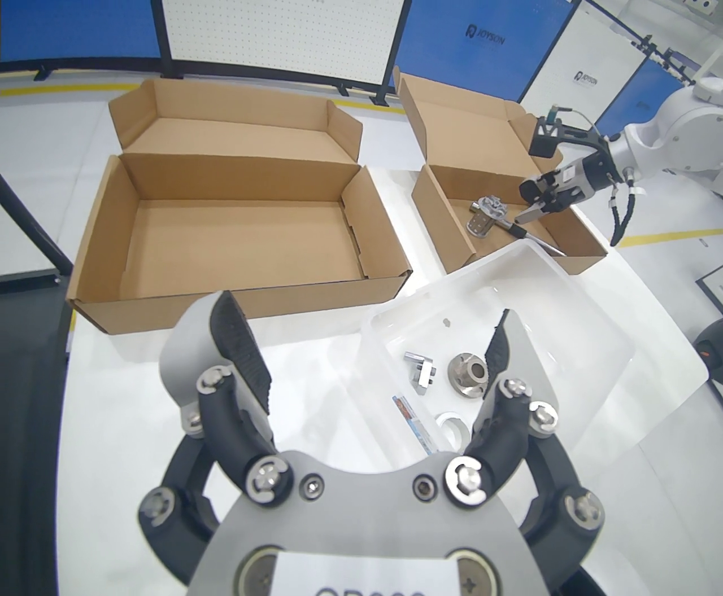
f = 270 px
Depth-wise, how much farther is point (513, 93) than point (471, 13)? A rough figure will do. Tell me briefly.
That's about 511 mm.
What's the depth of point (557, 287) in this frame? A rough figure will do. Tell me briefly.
Around 361 mm.
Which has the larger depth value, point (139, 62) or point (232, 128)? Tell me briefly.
The farther one is point (139, 62).
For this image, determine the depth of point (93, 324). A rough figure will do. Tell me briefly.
It's about 245 mm away.
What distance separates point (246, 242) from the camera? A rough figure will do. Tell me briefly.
It's 372 mm away.
